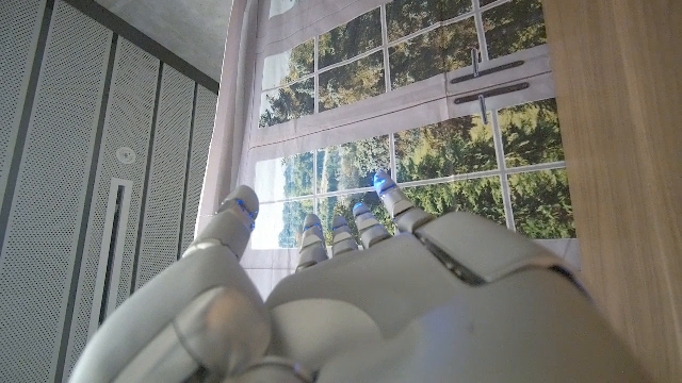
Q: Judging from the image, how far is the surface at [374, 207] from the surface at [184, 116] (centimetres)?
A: about 131.6 centimetres
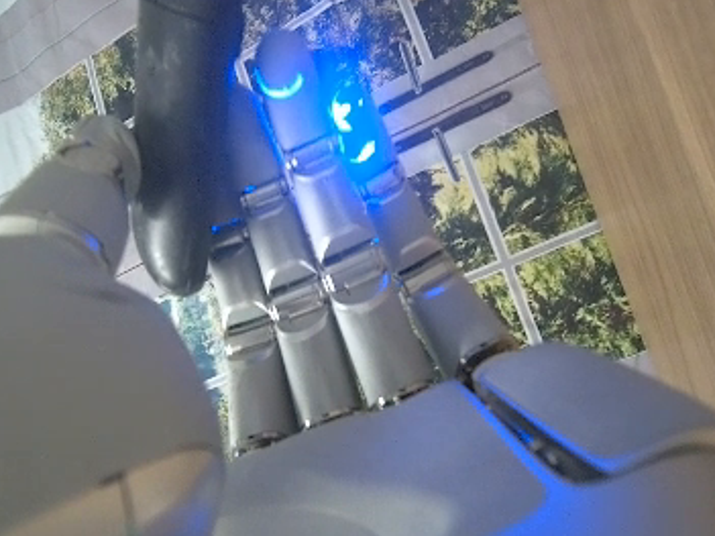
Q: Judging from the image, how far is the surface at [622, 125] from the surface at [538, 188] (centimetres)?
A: about 11.2 centimetres
